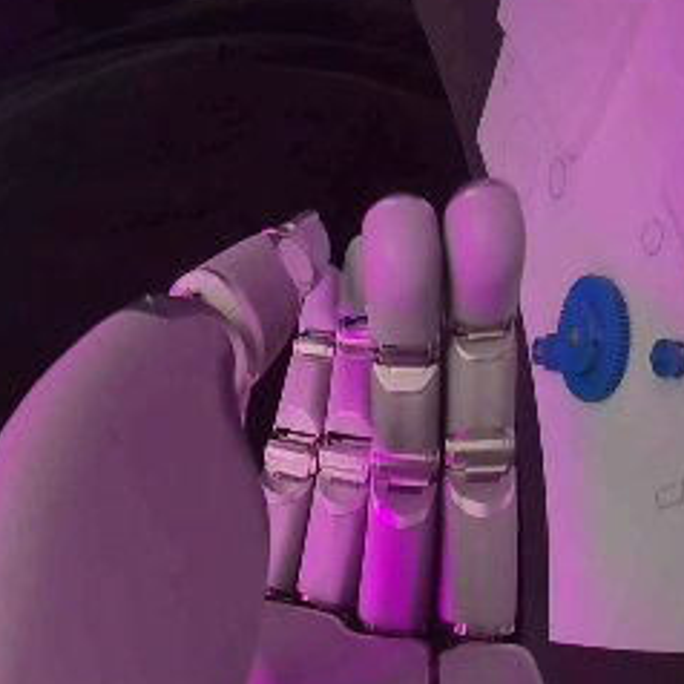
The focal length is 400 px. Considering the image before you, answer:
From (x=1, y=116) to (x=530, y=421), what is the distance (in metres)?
1.59

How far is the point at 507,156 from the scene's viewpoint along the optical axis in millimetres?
348

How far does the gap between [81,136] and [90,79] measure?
0.26 meters

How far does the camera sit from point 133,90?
833 mm

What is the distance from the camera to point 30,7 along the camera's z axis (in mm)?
965

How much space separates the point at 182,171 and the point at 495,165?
0.58 m

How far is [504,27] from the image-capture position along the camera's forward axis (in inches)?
12.69

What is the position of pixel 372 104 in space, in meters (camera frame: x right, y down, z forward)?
(0.078, -0.379, 0.751)

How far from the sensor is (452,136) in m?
0.72

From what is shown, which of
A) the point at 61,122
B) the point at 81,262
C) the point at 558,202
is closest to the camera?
the point at 558,202

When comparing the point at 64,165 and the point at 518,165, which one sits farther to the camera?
the point at 64,165

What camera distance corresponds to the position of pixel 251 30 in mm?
900

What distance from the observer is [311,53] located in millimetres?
837

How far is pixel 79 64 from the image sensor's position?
0.95 meters

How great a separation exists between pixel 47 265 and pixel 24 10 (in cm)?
116.1

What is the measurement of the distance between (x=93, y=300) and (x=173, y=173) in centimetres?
26.0

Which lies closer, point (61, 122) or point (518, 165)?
point (518, 165)

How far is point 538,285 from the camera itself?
29.7 centimetres

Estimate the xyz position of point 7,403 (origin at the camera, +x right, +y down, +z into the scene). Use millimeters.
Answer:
(-589, 85, 513)

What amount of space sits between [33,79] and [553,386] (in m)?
1.61

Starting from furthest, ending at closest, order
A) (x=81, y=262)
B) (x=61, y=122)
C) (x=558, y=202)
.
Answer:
(x=61, y=122) → (x=81, y=262) → (x=558, y=202)

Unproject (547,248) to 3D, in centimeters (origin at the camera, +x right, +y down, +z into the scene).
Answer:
(15.9, -5.6, 28.4)

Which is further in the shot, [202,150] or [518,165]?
[202,150]
